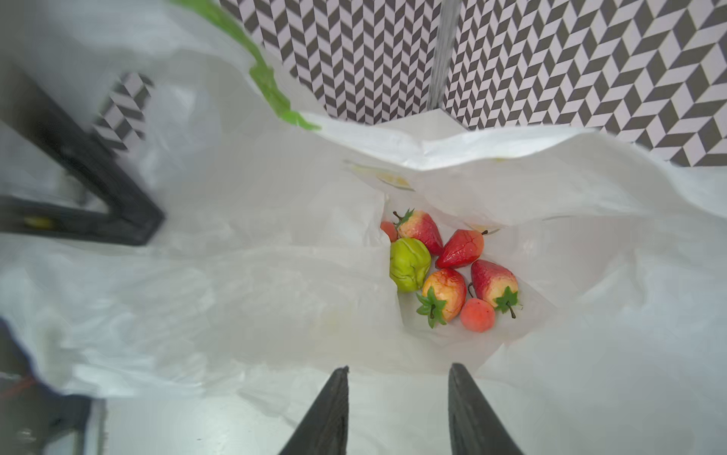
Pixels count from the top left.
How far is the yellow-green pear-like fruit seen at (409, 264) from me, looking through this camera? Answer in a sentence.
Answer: From the lens, the yellow-green pear-like fruit seen at (409, 264) is about 32.4 cm away.
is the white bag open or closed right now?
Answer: It's open, with the contents visible inside.
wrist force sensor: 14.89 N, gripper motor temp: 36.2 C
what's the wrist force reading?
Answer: 14.89 N
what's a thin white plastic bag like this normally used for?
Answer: carrying or holding items
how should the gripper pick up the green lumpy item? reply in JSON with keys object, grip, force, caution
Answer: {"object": "green lumpy item", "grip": "pinch around its sides from above", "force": "light", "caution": "avoid snagging the bag or knocking the pieces next to it"}
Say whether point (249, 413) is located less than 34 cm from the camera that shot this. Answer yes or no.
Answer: Yes.
